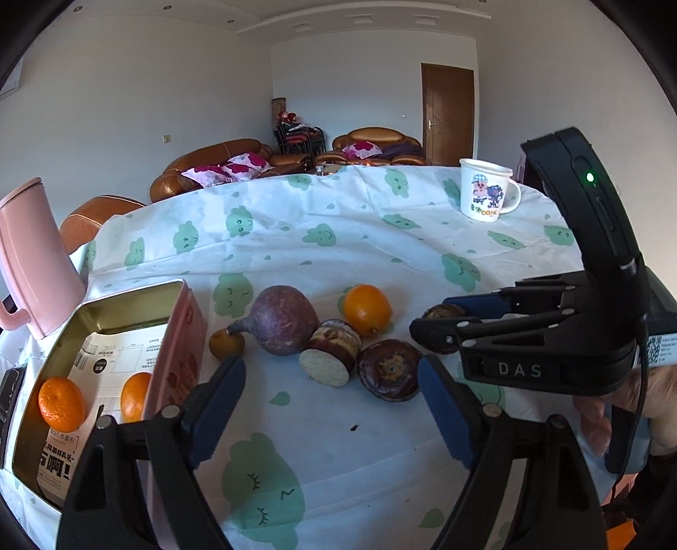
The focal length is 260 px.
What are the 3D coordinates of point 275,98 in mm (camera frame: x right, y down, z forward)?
(-999, -3421, 3640)

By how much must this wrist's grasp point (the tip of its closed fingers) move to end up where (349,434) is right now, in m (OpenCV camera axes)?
(0.011, 0.048, 0.001)

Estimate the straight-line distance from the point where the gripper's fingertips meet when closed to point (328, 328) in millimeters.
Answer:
31

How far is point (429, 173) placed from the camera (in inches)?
17.75

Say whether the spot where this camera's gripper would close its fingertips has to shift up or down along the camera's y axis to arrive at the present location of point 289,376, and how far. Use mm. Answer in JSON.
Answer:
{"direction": "down", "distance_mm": 24}

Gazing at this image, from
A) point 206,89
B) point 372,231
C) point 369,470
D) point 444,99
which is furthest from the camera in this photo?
point 444,99

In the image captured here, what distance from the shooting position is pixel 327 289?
0.797 feet

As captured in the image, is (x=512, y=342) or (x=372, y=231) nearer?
(x=512, y=342)

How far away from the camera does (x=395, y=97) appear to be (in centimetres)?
321.9

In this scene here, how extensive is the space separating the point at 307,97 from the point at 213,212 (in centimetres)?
447.9

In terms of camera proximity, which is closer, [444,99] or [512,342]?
[512,342]

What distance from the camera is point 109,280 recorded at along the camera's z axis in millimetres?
275

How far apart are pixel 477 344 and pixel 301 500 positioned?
11.6cm

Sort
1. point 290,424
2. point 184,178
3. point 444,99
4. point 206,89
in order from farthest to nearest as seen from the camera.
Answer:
point 444,99 > point 206,89 > point 184,178 > point 290,424

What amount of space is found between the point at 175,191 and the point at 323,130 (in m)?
2.897

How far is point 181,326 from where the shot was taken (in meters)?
0.159

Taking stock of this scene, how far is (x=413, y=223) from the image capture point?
362 mm

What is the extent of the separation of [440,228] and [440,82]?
4376 millimetres

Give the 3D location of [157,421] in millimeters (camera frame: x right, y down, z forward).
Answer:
(-55, 42, 60)

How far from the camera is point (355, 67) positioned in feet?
10.001

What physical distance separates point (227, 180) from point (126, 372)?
2.427 m

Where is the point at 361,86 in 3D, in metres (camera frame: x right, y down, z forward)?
(0.490, -3.304, 3.227)

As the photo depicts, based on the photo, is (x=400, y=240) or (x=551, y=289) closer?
(x=551, y=289)

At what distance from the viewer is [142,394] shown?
0.382 ft

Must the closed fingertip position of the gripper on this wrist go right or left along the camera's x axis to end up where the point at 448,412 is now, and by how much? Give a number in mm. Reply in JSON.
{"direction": "right", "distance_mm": 41}

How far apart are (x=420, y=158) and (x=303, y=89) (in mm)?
2389

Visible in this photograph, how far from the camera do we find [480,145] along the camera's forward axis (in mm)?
3218
